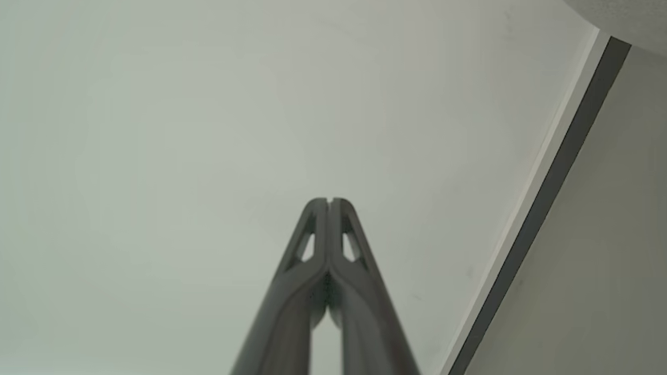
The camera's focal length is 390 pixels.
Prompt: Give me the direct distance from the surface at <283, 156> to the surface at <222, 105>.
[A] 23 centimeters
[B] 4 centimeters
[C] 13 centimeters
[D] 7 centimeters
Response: [C]

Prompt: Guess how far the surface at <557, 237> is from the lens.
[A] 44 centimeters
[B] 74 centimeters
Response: [B]

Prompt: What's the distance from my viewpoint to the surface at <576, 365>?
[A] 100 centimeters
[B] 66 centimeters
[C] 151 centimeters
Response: [B]

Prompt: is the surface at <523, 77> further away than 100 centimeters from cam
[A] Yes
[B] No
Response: [B]

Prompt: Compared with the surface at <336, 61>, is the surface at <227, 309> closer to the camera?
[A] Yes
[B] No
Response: [B]

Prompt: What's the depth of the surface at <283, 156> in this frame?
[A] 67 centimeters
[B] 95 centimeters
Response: [A]

